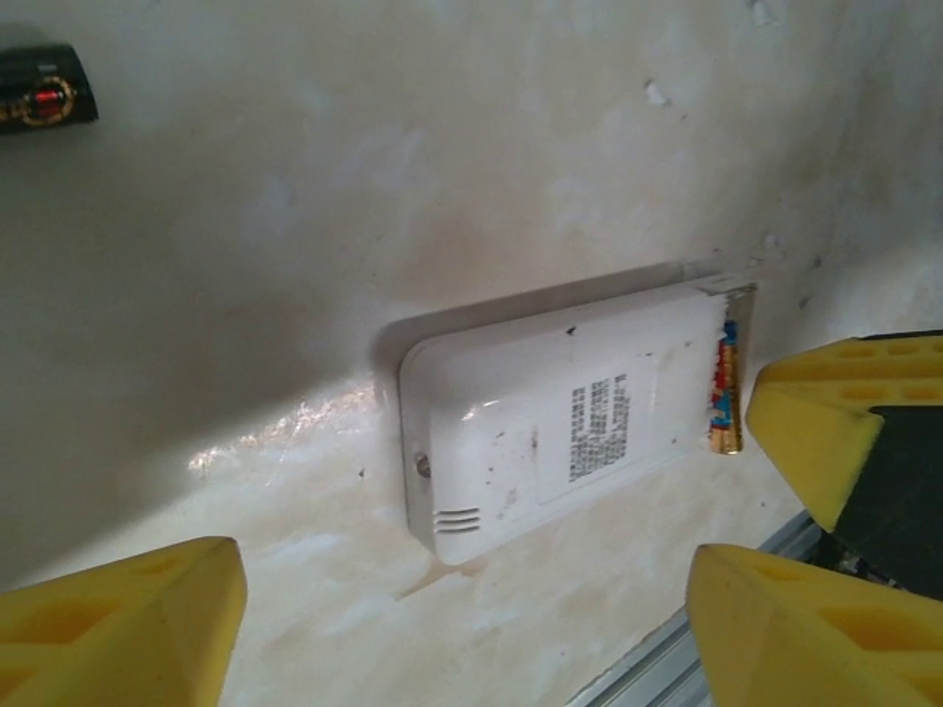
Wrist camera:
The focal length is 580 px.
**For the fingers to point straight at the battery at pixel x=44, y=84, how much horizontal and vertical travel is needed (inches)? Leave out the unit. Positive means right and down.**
(-2.2, -2.8)

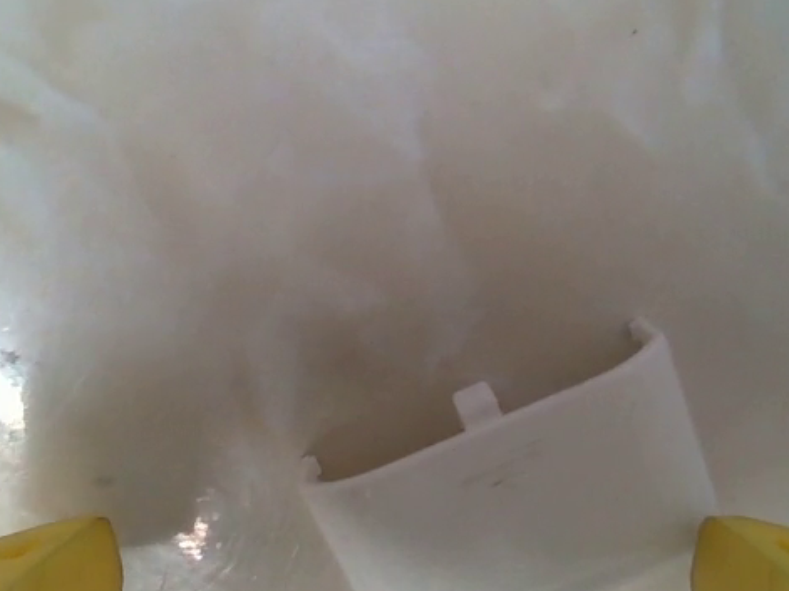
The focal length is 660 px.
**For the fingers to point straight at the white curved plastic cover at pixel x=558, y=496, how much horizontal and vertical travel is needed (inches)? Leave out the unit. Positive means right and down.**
(+0.9, -0.2)

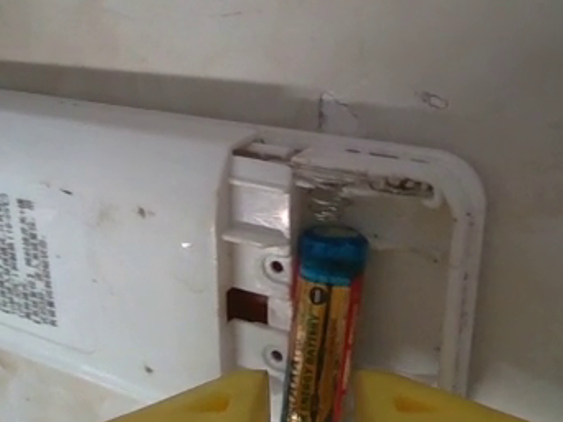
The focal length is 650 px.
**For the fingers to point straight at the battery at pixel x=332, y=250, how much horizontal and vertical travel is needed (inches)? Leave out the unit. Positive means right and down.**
(+0.1, -0.8)

